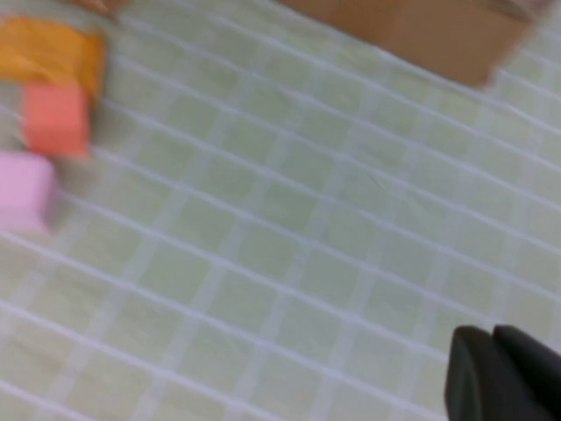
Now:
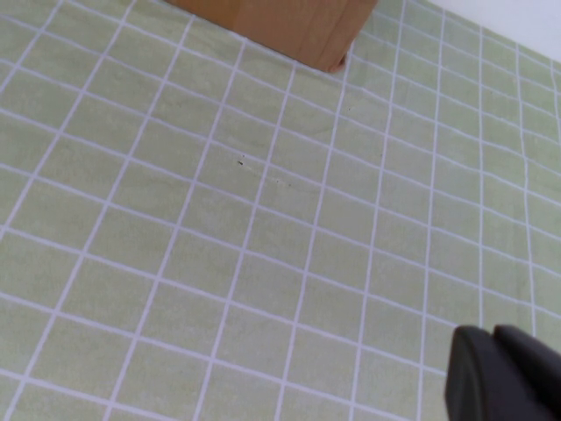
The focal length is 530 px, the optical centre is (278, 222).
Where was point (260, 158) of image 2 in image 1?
[396, 177]
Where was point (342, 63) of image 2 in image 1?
[490, 79]
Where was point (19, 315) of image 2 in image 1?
[168, 312]
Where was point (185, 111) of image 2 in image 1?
[324, 128]
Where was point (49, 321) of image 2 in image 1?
[192, 320]
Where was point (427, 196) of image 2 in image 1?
out of view
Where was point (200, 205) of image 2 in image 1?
[332, 222]
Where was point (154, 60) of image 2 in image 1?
[299, 77]
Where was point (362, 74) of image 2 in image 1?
[511, 91]
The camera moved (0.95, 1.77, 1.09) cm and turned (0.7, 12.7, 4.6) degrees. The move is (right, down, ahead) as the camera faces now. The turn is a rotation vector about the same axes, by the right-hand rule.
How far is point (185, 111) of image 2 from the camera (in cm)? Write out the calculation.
Same point in image 1: (324, 128)
Lens distortion: small
Without the rotation = (324, 128) rotated by (-0.7, -12.7, -4.6) degrees = (199, 135)
Parallax in y = 135 - 111 = 24 px
Pixels from centre = 135 - 222 = -87 px
Depth = (focal length * move down - pixels from centre * move ahead) / parallax = (530 * 1.77 - (-87) * 1.09) / 24 = (938.1 - (-94.83)) / 24 = 1032.93 / 24 = 43.0 cm
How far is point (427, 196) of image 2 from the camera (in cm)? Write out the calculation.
Same point in image 1: out of view, so can't triangulate
Estimated depth ≈ 47.4 cm
